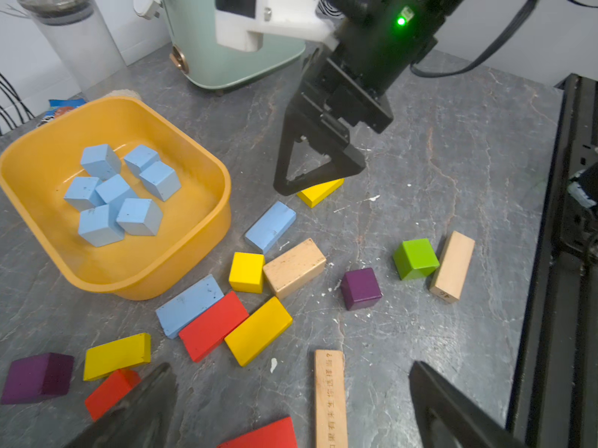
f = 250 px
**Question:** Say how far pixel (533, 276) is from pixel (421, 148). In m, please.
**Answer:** 0.204 metres

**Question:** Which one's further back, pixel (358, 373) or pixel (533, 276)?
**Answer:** Pixel (533, 276)

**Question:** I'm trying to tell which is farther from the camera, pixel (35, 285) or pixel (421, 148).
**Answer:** Pixel (421, 148)

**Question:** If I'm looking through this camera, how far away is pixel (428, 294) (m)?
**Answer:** 0.271 metres

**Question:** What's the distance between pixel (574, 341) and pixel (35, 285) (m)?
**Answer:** 0.553 metres

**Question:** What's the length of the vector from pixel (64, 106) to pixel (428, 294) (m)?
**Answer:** 0.579 metres

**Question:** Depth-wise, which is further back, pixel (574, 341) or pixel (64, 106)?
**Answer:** Pixel (64, 106)

